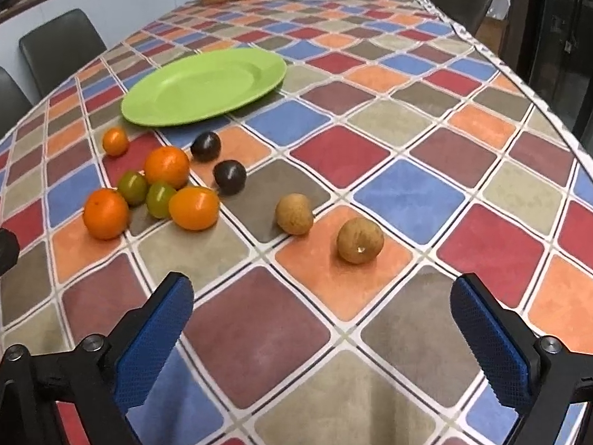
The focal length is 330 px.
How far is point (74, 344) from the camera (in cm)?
14.6
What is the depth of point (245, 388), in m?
0.14
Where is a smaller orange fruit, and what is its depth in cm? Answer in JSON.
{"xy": [195, 207], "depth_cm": 20.9}
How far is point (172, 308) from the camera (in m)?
0.09
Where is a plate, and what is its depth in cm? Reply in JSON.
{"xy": [204, 85], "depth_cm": 40.1}
